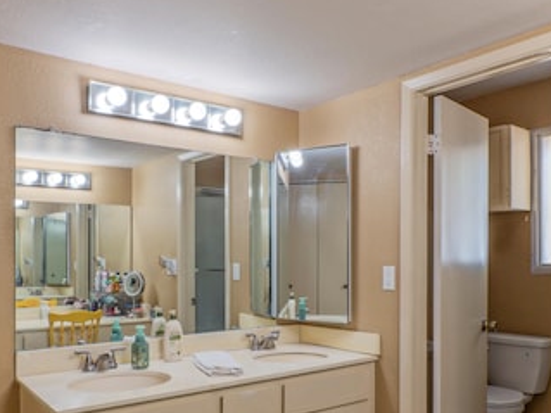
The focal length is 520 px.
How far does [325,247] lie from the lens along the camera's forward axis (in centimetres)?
288

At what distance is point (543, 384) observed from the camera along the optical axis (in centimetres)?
322

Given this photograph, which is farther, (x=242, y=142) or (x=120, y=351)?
(x=242, y=142)

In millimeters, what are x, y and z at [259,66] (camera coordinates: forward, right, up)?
(2448, -83, 628)

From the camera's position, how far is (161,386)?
6.35 ft

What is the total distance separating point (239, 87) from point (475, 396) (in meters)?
2.04

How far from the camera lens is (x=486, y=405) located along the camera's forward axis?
2924 mm

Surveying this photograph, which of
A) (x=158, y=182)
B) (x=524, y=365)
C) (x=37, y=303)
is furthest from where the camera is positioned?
(x=524, y=365)

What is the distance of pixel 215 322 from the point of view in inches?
106

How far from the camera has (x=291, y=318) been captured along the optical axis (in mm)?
2929

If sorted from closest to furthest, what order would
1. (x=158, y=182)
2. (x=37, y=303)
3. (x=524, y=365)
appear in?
(x=37, y=303)
(x=158, y=182)
(x=524, y=365)

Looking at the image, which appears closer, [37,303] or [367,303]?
[37,303]

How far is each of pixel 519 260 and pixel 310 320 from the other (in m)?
1.52

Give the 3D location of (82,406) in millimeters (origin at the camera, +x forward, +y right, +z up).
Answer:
(1646, -662, -684)

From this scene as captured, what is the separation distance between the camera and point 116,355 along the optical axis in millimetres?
2293

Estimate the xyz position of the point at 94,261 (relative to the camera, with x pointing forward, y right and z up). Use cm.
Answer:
(240, -88, -27)

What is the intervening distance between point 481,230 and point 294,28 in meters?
1.56

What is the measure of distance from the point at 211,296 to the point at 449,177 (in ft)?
4.38

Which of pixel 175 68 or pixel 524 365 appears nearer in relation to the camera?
pixel 175 68

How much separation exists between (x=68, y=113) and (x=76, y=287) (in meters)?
0.79

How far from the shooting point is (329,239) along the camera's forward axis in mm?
2878

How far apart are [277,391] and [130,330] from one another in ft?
2.53

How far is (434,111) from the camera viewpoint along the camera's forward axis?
261cm
